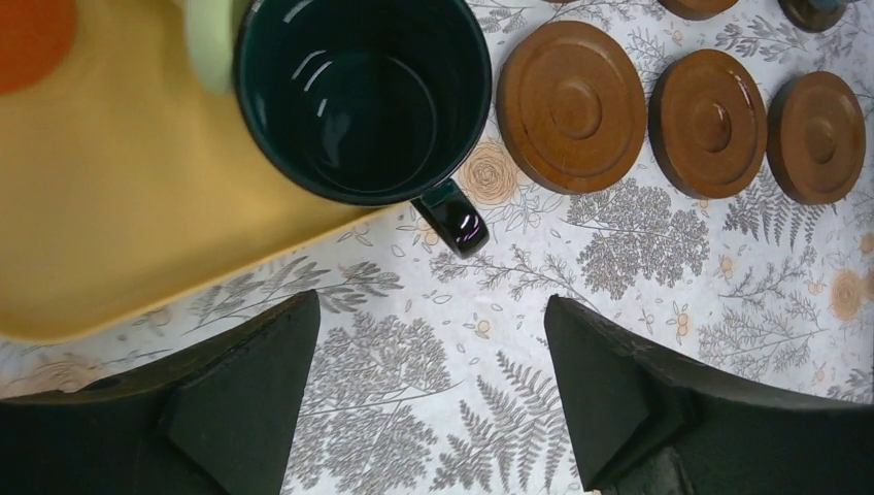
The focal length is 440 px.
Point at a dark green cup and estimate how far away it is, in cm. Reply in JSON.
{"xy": [362, 72], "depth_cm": 21.5}
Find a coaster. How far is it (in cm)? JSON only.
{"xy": [708, 123], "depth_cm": 32.7}
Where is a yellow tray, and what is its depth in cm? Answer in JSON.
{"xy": [149, 206], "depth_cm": 20.8}
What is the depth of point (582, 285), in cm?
29.5
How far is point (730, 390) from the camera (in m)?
0.069
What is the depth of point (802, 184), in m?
0.356
